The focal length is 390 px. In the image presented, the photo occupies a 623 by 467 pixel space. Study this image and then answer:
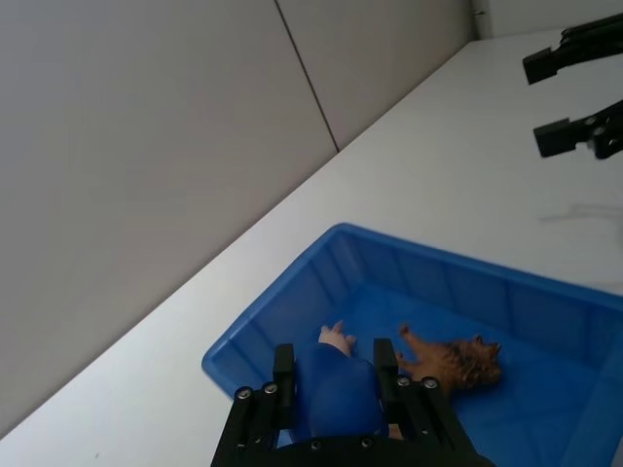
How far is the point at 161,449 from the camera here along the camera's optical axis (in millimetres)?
334

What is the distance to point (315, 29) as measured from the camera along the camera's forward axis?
22.55 inches

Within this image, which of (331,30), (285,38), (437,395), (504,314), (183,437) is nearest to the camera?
(437,395)

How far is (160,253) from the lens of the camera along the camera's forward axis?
1.637 feet

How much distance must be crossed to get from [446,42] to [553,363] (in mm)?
697

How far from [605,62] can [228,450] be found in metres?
0.670

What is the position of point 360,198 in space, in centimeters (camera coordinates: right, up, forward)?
(6.4, 3.8, 51.3)

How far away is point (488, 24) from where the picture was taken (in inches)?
29.63

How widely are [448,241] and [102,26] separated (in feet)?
1.406

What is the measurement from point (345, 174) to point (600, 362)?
1.315ft

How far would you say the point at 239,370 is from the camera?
0.312 m

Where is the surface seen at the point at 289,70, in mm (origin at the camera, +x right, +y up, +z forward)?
(-34, 231, 562)

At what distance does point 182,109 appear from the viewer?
0.476 meters

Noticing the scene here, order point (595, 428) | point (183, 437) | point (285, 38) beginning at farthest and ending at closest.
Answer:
point (285, 38) → point (183, 437) → point (595, 428)

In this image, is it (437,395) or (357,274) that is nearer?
(437,395)

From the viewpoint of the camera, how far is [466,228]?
15.54 inches

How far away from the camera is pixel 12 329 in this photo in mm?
412

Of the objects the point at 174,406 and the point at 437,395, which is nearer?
the point at 437,395

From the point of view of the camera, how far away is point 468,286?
0.280m

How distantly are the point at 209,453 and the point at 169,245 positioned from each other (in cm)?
27.2

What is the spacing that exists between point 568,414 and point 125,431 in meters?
0.371

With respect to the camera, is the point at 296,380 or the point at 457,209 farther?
the point at 457,209

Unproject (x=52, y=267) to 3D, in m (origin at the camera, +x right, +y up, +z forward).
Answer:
(-0.291, -0.044, 0.423)
